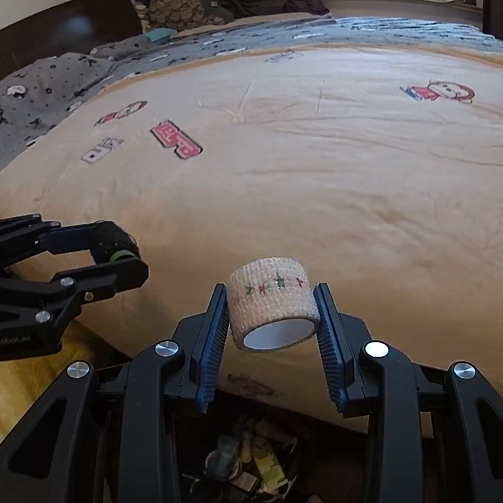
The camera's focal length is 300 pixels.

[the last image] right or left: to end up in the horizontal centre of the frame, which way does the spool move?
right
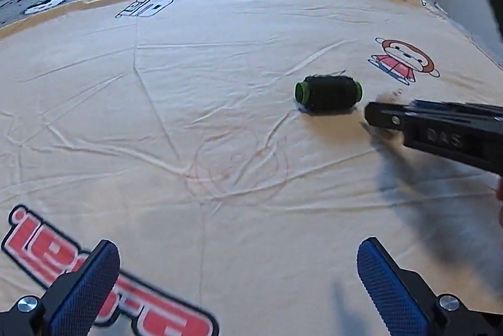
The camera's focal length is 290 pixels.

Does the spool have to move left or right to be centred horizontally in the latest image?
left
